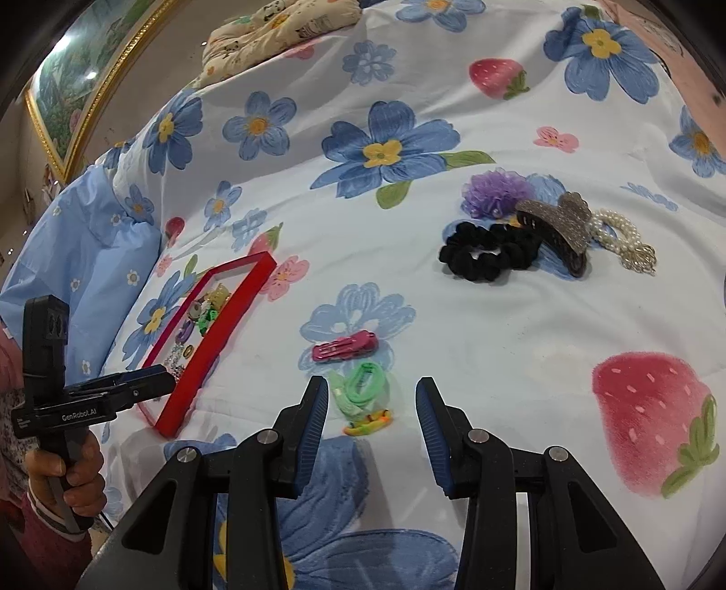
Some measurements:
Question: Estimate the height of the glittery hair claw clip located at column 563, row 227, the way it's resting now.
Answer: 0.035 m

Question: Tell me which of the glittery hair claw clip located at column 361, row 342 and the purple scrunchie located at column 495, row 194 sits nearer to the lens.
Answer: the glittery hair claw clip

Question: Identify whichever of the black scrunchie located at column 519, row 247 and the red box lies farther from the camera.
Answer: the red box

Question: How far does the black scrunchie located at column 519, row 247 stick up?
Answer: 0.027 m

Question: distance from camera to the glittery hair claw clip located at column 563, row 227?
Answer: 0.182 m

